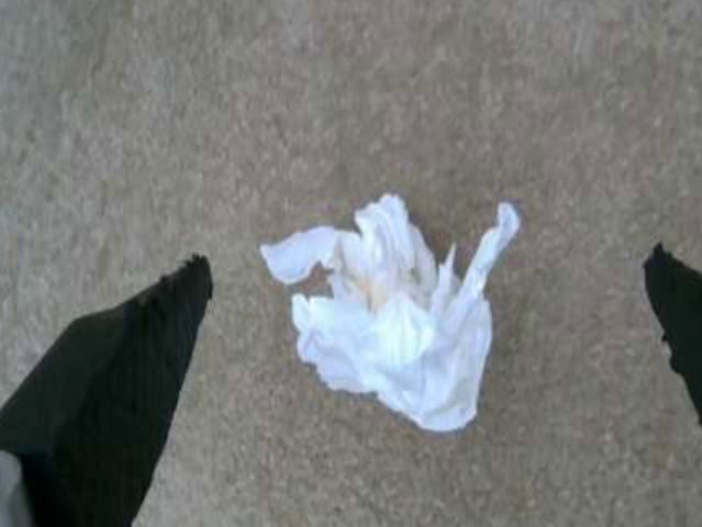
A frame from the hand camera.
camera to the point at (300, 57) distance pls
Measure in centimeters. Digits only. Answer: 21.4
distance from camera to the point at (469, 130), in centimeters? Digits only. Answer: 19.6
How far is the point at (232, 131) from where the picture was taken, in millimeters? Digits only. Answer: 220
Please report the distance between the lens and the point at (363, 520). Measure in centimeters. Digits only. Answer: 20.5
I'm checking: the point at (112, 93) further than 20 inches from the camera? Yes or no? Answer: no
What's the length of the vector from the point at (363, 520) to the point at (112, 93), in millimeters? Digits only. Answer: 169
